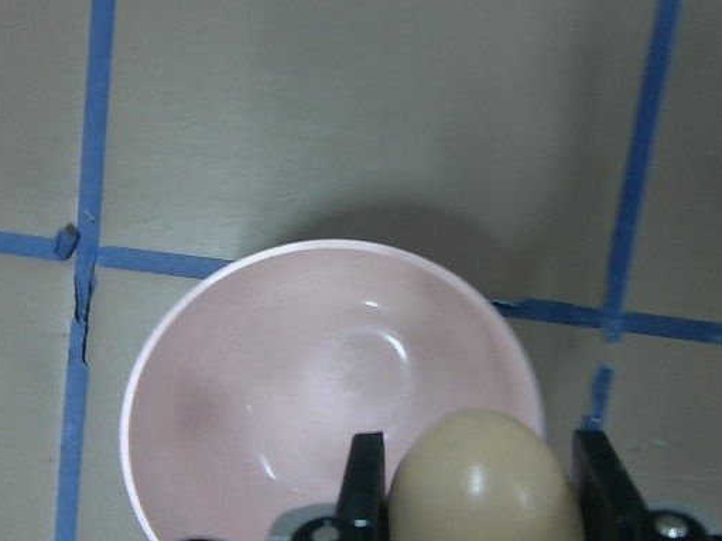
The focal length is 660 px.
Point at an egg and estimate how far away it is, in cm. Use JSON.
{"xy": [481, 497], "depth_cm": 12.9}
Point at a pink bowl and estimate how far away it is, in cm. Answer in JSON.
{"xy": [314, 342], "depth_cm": 28.9}
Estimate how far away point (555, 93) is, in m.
0.286
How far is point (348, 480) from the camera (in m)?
0.133
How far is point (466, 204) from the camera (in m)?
0.292
